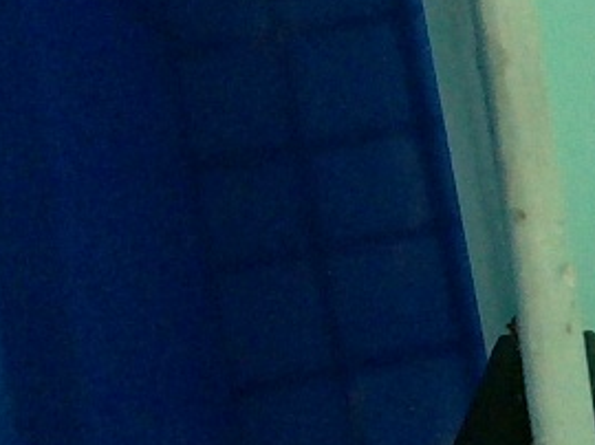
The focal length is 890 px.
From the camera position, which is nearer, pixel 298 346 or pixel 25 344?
pixel 25 344

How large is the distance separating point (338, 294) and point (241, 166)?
0.142ft

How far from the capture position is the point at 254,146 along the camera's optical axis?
0.25 m

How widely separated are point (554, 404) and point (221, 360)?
0.600 feet

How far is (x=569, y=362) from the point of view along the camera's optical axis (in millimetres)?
69

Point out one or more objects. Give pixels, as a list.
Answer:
- box [78,170]

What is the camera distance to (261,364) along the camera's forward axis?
24.7 cm

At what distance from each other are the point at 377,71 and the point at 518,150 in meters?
0.18

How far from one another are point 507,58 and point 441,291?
17.7 cm

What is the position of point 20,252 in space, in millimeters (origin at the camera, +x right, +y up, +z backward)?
(-41, -4, -145)

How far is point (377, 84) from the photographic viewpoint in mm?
241

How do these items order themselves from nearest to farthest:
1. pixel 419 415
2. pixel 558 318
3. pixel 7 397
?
pixel 558 318, pixel 7 397, pixel 419 415

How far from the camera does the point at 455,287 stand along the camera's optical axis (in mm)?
235

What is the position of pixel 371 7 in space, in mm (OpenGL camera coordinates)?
(20, 59, -242)

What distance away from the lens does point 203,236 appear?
24.8 centimetres

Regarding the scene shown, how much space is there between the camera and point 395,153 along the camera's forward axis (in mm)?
240

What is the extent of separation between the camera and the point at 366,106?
242mm
